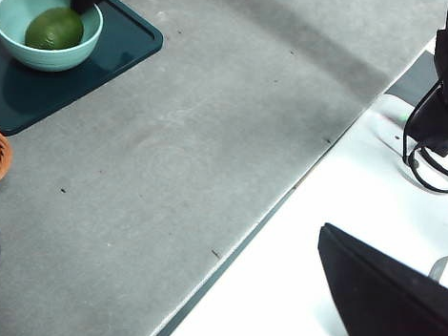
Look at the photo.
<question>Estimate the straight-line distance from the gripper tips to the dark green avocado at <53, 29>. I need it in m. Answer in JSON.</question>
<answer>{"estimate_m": 0.41}</answer>
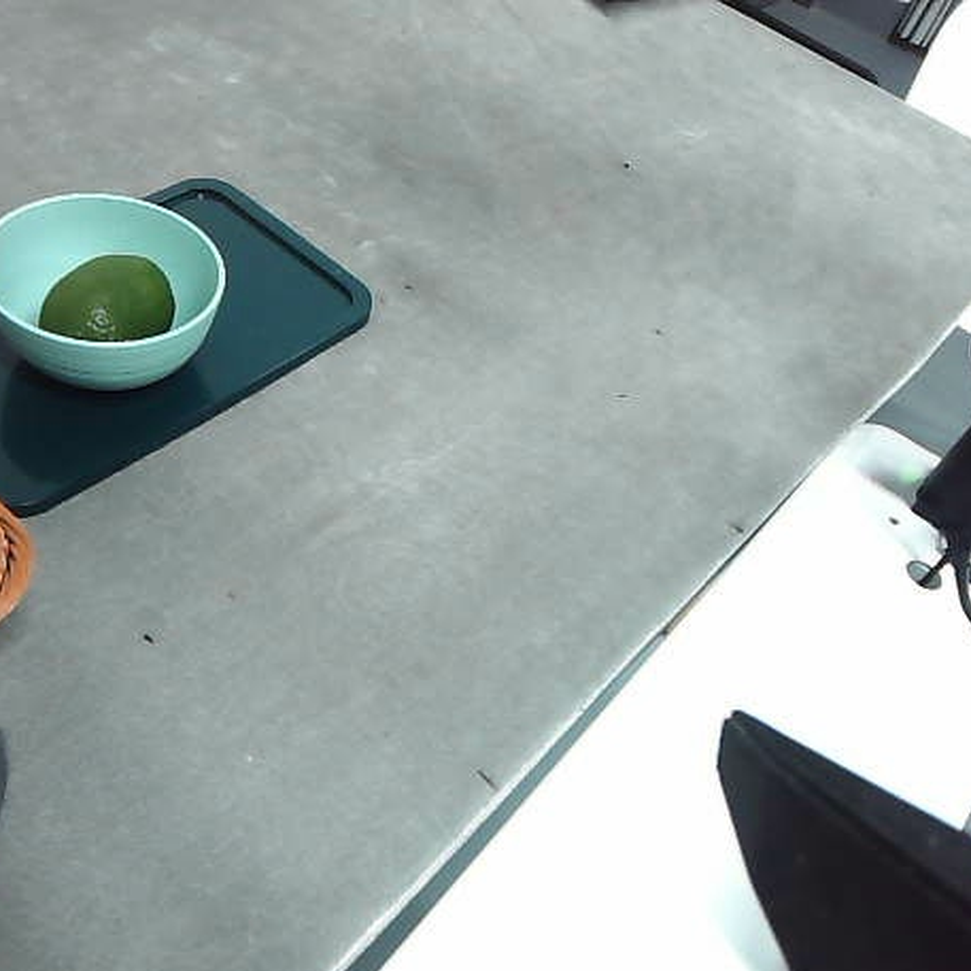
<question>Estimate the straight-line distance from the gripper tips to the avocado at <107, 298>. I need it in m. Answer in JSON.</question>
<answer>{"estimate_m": 0.41}</answer>
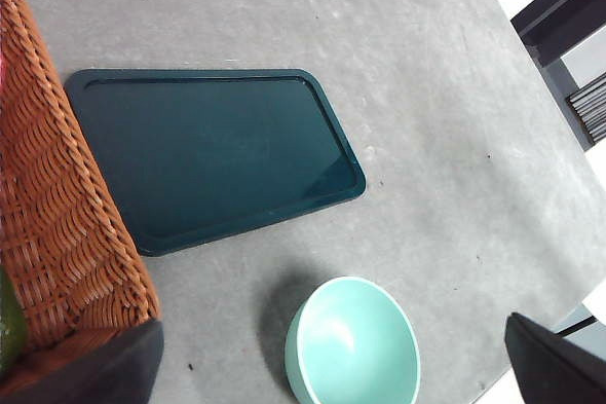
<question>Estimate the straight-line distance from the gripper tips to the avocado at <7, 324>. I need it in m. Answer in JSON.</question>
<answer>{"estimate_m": 0.22}</answer>
